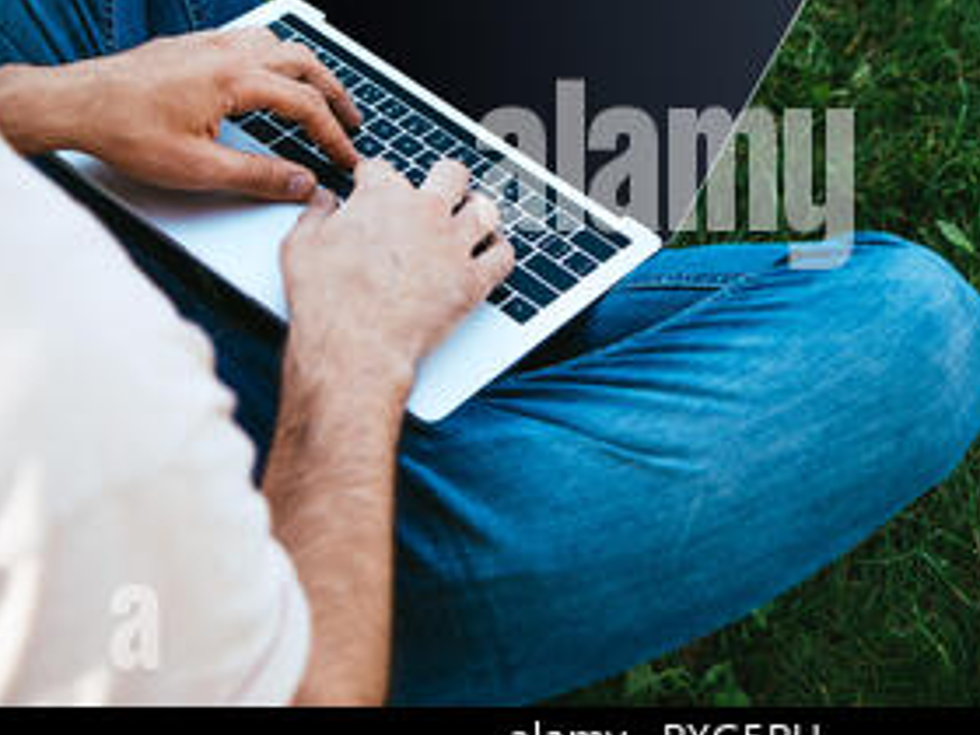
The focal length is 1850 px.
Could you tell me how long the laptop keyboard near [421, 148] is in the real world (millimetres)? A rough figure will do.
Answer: 240 millimetres.
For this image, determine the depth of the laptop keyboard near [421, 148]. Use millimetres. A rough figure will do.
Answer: 1121 millimetres.
